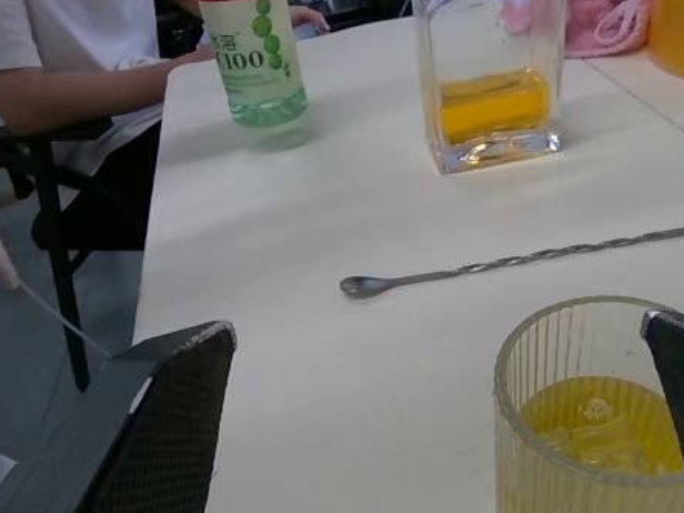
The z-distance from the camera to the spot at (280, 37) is 19in.
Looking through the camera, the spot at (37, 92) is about 37in away.
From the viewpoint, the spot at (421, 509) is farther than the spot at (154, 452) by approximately 6in.
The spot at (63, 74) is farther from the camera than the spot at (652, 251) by 25in.
